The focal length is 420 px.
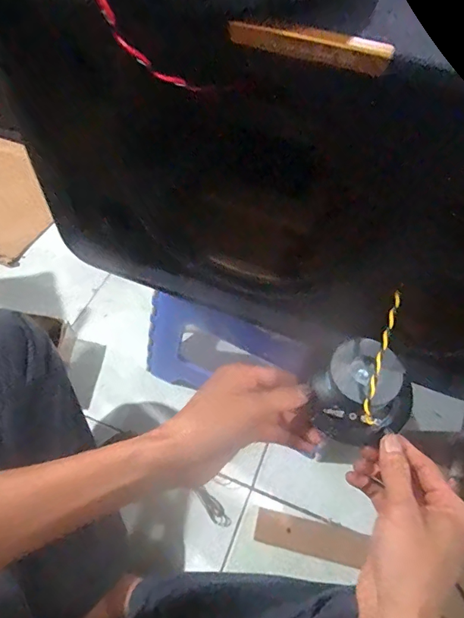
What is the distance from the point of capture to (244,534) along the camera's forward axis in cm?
59.3

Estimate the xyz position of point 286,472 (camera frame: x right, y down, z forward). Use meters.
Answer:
(0.083, 0.249, 0.646)

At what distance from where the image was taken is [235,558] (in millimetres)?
575

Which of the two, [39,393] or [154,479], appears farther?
[39,393]

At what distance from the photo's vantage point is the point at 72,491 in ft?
0.98

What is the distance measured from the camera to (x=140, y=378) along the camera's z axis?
2.333 feet

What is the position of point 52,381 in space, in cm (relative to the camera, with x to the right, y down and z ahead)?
(-21.1, 8.6, 50.0)

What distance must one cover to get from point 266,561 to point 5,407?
391 mm

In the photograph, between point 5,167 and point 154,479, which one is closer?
point 154,479

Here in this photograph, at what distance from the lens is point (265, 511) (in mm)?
613

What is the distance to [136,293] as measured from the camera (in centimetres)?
80.3

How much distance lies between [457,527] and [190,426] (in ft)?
0.65

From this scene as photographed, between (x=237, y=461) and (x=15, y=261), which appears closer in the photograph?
(x=237, y=461)

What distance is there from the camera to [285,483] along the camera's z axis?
639 millimetres

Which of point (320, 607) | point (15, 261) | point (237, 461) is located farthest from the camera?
point (15, 261)

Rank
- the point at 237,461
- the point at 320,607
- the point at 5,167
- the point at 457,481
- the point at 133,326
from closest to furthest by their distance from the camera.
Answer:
the point at 320,607 < the point at 457,481 < the point at 237,461 < the point at 133,326 < the point at 5,167

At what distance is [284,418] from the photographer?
36.8 cm

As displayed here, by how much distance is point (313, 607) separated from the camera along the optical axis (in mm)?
415

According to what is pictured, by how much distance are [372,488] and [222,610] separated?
0.23 m

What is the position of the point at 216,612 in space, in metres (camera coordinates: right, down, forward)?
(-0.016, 0.316, 0.440)

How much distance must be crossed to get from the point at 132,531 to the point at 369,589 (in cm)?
36.9

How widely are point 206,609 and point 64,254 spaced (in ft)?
2.17

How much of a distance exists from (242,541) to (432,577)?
0.37 m
